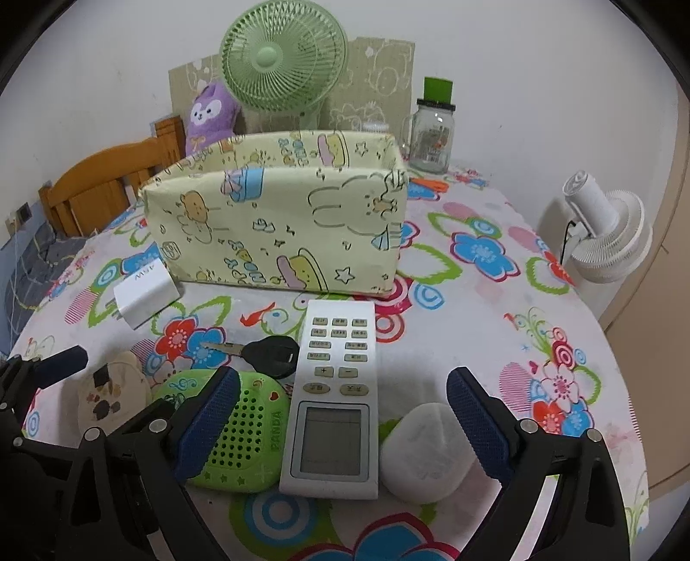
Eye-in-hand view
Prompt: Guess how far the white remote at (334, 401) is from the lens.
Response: The camera is 0.125 m from the white remote at (334, 401).

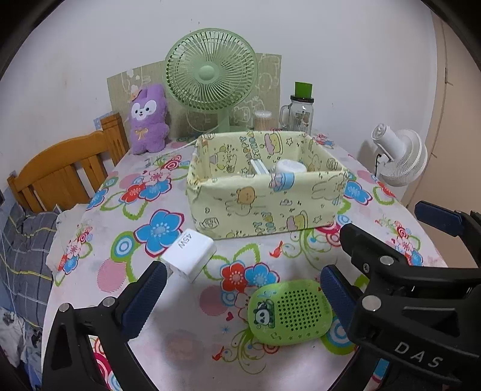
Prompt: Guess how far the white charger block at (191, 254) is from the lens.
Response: The camera is 0.207 m from the white charger block at (191, 254).

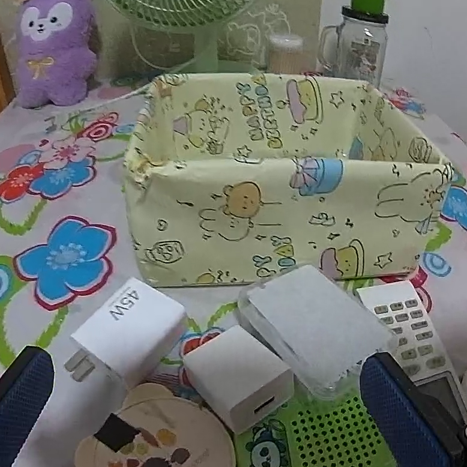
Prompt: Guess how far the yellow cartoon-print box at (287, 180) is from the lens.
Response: The camera is 0.187 m from the yellow cartoon-print box at (287, 180).

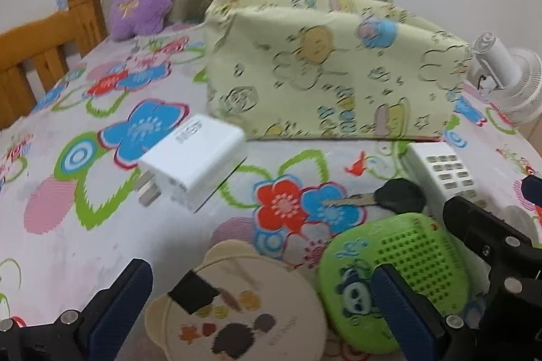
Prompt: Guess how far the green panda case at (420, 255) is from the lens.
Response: The camera is 0.127 m from the green panda case at (420, 255).

